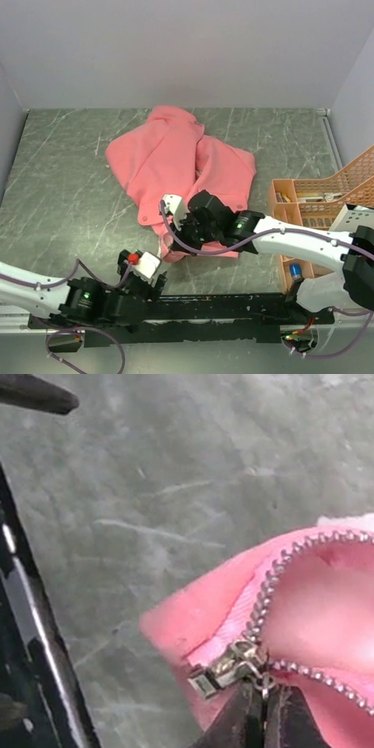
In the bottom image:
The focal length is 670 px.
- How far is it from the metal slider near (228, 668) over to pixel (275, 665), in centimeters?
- 1.2cm
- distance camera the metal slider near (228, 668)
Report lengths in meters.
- 0.141m
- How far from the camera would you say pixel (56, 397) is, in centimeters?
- 16.2cm
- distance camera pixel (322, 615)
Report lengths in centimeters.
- 14.9cm
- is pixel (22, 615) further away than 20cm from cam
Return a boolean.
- true
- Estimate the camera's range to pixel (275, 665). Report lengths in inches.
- 5.7in
